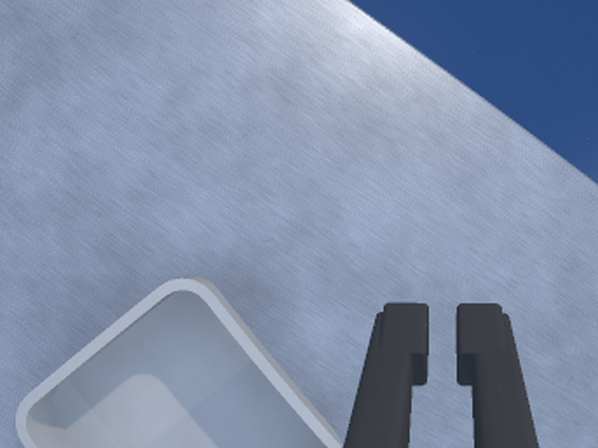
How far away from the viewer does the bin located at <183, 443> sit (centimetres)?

40.8 centimeters

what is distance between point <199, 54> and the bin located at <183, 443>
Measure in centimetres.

23.2 centimeters

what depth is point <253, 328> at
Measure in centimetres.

41.8 centimeters

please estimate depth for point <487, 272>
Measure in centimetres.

43.1 centimeters

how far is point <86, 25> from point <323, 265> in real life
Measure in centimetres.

20.9 centimeters

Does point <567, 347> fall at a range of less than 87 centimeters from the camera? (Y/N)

Y

